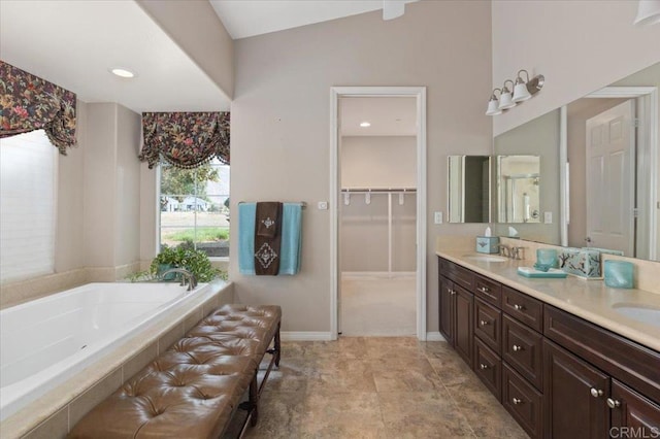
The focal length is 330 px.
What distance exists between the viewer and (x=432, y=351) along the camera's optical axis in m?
2.84

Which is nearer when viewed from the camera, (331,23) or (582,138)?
(582,138)

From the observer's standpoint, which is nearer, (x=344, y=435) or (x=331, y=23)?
(x=344, y=435)

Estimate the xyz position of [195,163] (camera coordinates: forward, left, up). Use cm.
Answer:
(350, 145, 61)

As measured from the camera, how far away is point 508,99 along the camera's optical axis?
2.66 meters

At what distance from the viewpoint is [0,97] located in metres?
2.21

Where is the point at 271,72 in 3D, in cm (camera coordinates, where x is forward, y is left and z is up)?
(310, 55, 140)

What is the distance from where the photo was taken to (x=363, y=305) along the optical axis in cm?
426

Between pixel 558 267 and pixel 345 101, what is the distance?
304 centimetres

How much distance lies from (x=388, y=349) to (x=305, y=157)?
1.92 meters

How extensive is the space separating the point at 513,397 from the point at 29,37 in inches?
137

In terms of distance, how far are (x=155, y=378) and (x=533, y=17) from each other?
3.38 metres

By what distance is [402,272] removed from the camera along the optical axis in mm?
5977

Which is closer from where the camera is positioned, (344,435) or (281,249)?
(344,435)

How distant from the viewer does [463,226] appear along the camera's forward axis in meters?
3.13

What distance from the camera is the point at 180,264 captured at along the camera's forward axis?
9.60 ft

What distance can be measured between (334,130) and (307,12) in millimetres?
1030

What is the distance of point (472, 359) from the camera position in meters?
2.28

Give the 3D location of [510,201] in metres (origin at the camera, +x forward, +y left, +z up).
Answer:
(2.90, -1.61, 0.16)

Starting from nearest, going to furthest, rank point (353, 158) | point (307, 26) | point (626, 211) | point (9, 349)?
point (626, 211) < point (9, 349) < point (307, 26) < point (353, 158)

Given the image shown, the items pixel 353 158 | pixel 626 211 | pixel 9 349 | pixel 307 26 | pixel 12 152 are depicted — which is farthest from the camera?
pixel 353 158

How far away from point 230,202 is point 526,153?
8.61 feet

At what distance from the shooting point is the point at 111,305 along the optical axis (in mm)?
2713
